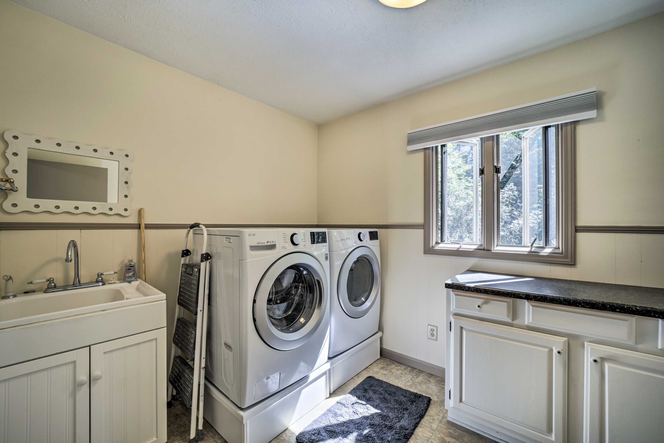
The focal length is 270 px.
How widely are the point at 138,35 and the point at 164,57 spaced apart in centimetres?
22

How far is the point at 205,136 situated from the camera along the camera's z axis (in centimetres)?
220

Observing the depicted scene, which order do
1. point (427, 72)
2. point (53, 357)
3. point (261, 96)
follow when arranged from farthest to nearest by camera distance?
point (261, 96)
point (427, 72)
point (53, 357)

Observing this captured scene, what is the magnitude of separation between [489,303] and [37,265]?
100 inches

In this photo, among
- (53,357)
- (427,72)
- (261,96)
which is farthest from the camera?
(261,96)

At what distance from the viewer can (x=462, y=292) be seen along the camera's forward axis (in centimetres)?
162

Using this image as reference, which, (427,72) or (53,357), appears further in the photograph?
(427,72)

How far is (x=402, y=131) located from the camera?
2.48 m

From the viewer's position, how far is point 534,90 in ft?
6.10

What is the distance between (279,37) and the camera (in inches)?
67.2

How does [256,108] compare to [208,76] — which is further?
[256,108]

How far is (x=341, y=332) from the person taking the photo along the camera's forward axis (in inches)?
80.5

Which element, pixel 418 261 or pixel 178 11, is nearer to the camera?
pixel 178 11

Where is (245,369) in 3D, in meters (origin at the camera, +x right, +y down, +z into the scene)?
(-0.46, 0.78, 1.44)

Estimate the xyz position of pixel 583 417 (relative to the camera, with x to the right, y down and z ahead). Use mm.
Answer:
(1188, 928, 1288)

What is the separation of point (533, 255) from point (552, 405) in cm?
87

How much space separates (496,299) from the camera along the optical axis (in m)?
1.50

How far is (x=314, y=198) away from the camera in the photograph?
3.17 meters

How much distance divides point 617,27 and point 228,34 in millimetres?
2326

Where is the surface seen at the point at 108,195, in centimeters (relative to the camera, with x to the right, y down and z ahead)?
(-143, -17, 175)

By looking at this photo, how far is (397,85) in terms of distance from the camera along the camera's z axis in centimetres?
229

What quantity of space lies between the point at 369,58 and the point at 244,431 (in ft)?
7.91

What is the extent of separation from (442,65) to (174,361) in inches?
111
